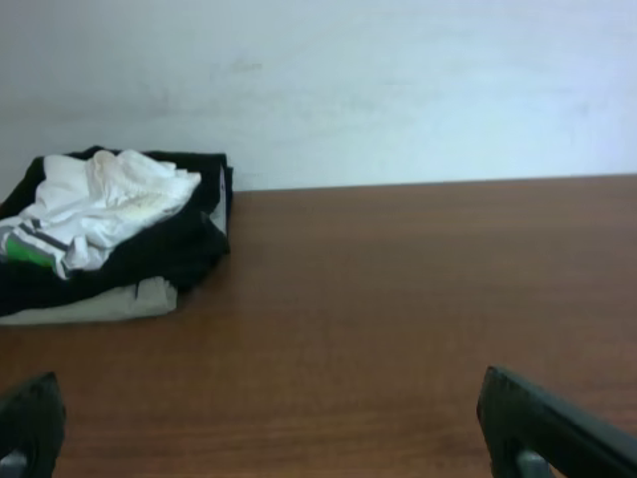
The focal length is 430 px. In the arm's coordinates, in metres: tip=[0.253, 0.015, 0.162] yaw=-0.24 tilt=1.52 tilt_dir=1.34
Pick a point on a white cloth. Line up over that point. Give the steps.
White cloth: pixel (106, 194)
Where the gripper would land: below the image
Offset right in the image ~ -0.188 m
Offset up in the image ~ 0.364 m
Image right, in the arm's axes = (cos(yaw), sin(yaw)) = (cos(-0.24), sin(-0.24)) = (0.971, -0.238)
Image up, in the arm's axes = (-sin(yaw), cos(yaw)) = (0.238, 0.971)
Move = offset right * image right + offset up * image up = -0.188 * (0.971, -0.238) + 0.364 * (0.238, 0.971) = (-0.096, 0.398) m
Goal = tip + move = (0.253, 0.015) + (-0.096, 0.398) = (0.157, 0.413) m
Distance to move = sqrt((-0.096)**2 + 0.398**2) = 0.409 m
Already lined up (within 0.02 m)? 0.409 >= 0.02, so no
